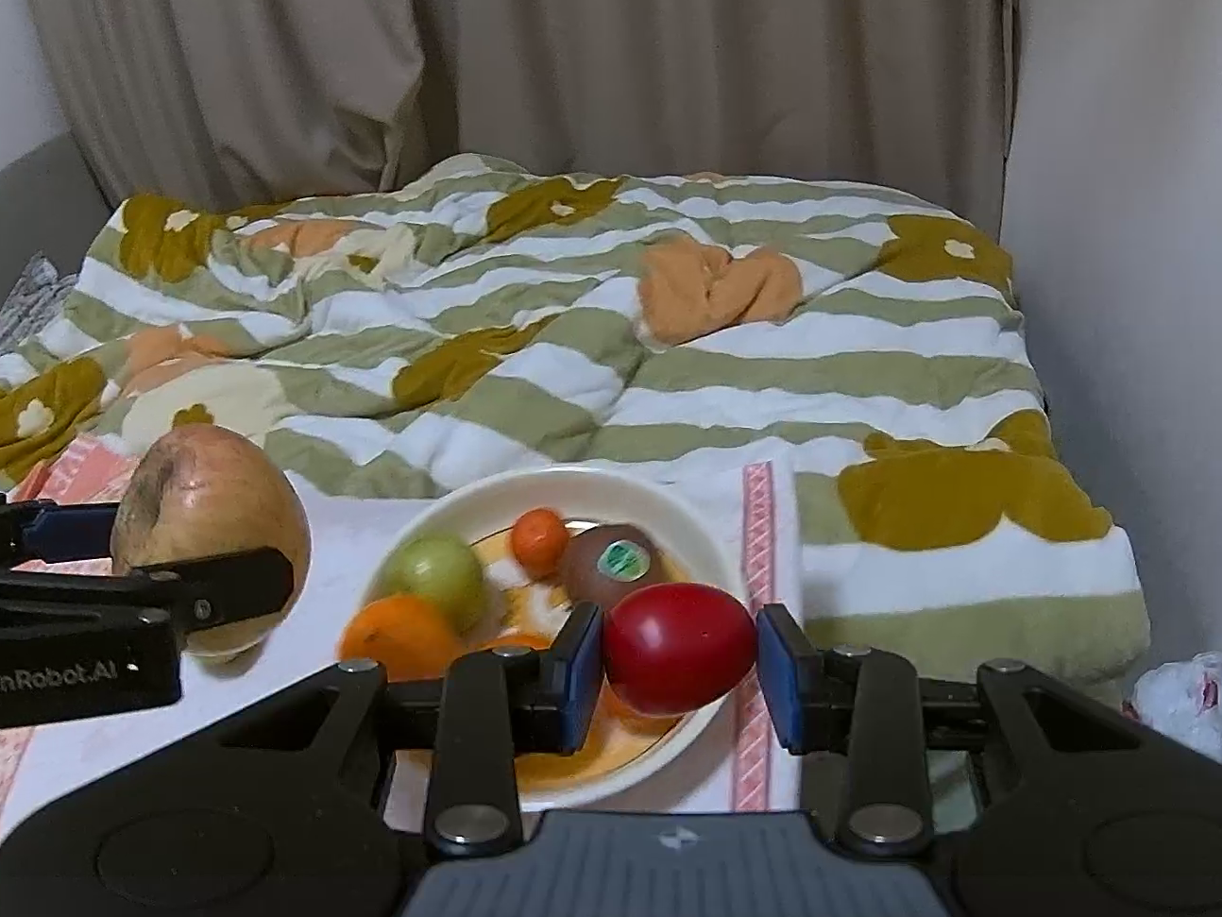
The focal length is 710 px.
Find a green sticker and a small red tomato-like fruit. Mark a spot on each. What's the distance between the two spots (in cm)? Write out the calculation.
Green sticker: pixel (620, 559), depth ~ 33.0 cm
Small red tomato-like fruit: pixel (678, 645), depth ~ 12.6 cm
Gap across the image ~ 3.0 cm
Depth gap = 33.0 - 12.6 = 20.4 cm
Straight-line distance = sqrt(gap across the image**2 + depth gap**2) = sqrt(3.0**2 + 20.4**2) = 20.6 cm
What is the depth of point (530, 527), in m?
0.365
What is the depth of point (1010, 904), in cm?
4.3
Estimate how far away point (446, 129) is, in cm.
129.9
